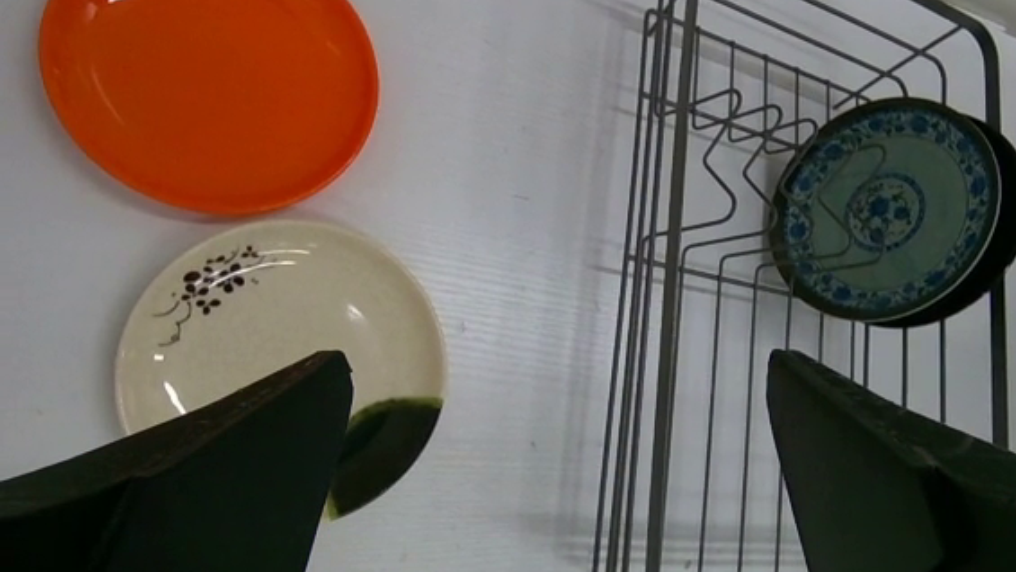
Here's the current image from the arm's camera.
> 2.6 in wide hole, the grey-teal patterned plate near (889,198) pass or not
No
> the depth at the orange plate near (209,63), in inches?
It's roughly 14.1 in from the lens.
